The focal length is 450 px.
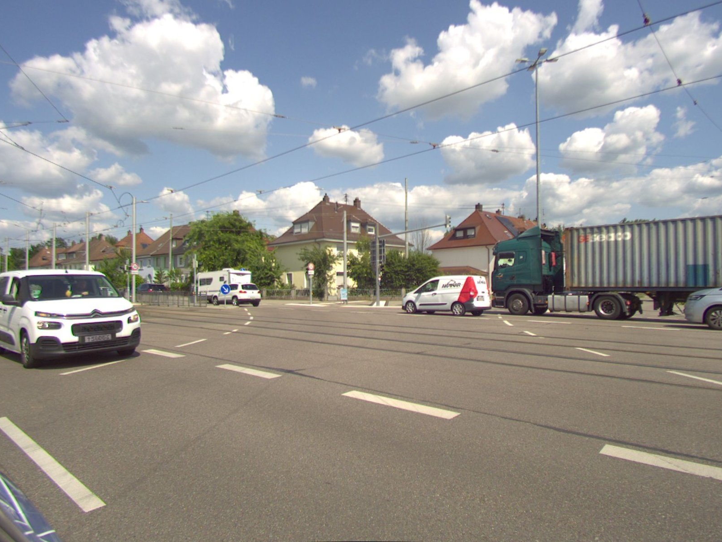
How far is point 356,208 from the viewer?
184ft

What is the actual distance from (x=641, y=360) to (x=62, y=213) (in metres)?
26.8

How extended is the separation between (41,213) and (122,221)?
7.12m

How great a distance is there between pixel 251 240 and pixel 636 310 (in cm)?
4464

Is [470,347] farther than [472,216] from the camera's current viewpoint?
No

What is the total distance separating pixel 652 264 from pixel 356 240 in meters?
34.8

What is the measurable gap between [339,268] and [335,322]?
30014mm

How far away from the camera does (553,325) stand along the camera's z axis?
14471 millimetres

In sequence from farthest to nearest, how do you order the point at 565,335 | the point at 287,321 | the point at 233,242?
1. the point at 233,242
2. the point at 287,321
3. the point at 565,335

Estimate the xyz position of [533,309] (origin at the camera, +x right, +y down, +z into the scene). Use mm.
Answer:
(7514, 1614, 19556)

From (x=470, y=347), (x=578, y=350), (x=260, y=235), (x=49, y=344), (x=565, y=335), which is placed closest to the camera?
(x=49, y=344)

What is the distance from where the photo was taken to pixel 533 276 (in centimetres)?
1964

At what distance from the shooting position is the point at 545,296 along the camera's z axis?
19386 millimetres

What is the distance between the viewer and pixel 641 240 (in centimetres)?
1687

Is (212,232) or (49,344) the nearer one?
(49,344)

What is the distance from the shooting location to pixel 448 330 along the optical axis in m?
14.3

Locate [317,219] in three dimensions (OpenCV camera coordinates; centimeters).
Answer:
(-482, -555, 5019)

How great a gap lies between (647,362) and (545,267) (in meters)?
11.7

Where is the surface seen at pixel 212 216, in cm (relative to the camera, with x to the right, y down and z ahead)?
(-1671, -600, 5104)

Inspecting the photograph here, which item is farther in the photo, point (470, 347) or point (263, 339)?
point (263, 339)

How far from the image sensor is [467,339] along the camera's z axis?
1200 centimetres

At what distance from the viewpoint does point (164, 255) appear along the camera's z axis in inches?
2659

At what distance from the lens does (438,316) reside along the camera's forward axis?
20157 millimetres
